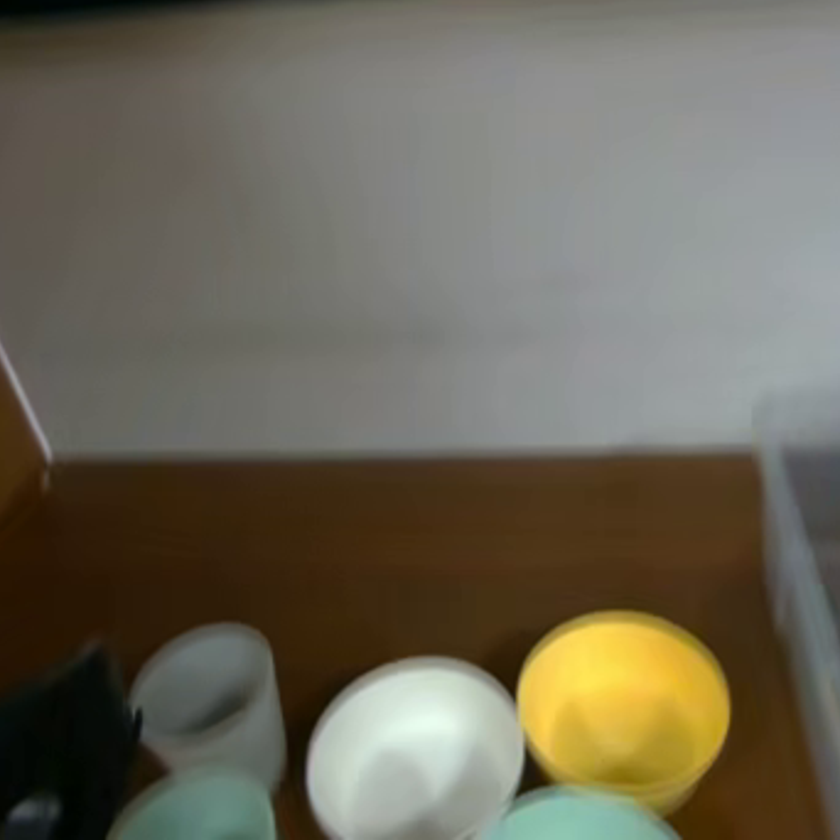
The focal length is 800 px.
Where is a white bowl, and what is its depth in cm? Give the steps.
Position in the image: (413, 752)
Edge pixels: (310, 749), (521, 749)
Span in the image = 521 - 310 = 211 px
Physical span ≈ 11.9 cm
Distance from the camera = focal length * physical span / span in the image = 800 * 11.9 / 211 = 45.1 cm
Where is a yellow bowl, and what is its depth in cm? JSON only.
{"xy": [622, 691], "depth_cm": 51.3}
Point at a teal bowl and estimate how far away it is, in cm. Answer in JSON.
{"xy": [207, 804], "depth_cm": 39.6}
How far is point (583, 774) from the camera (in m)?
0.47
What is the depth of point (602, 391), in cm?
70.1
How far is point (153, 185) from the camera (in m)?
0.63
